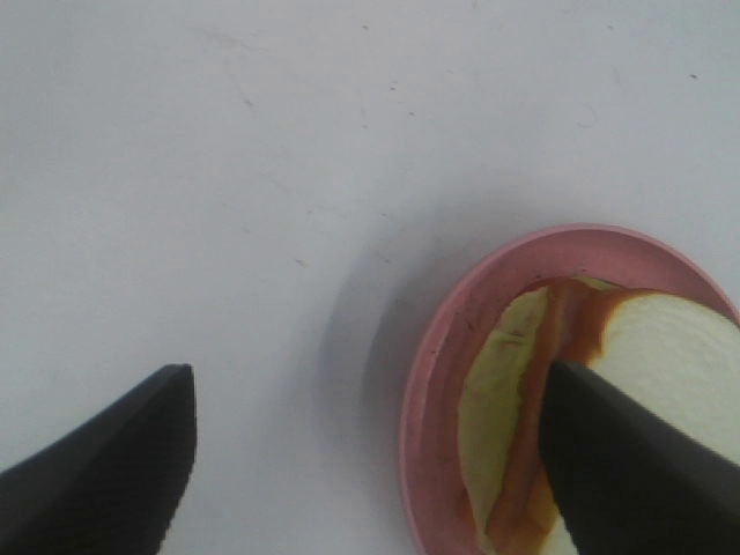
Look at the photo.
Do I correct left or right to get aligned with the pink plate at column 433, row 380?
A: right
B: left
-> A
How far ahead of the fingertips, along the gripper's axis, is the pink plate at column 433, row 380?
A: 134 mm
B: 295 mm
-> A
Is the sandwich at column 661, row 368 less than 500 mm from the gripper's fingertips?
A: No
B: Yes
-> B
